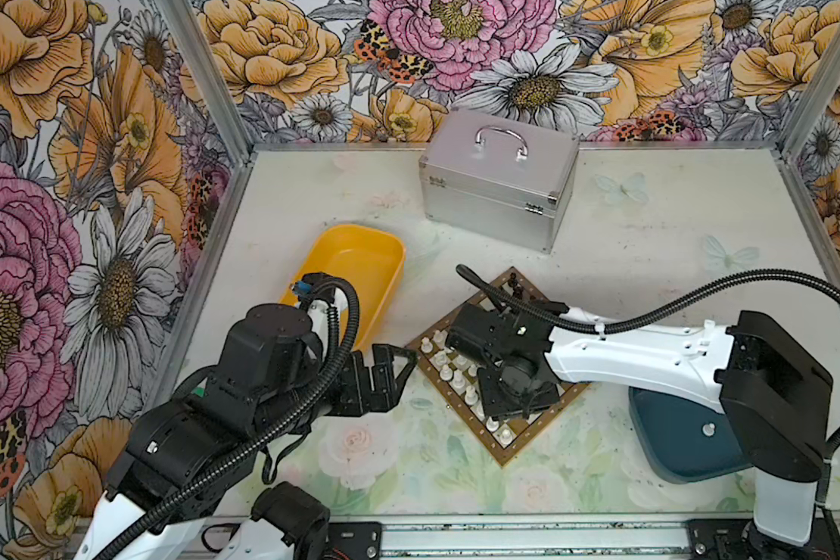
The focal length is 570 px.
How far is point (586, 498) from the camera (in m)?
0.799
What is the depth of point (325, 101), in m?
1.202
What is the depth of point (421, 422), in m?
0.866
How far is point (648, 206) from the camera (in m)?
1.156
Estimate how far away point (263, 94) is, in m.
1.185
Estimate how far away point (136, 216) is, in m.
0.917
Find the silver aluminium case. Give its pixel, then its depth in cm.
(478, 172), 99.3 cm
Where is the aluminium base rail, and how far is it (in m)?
(654, 555), 0.767 m
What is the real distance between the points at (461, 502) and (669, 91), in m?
0.861
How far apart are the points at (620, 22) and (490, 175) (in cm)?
38.3
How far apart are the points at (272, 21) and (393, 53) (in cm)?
22.3
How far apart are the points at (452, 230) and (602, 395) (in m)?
0.404
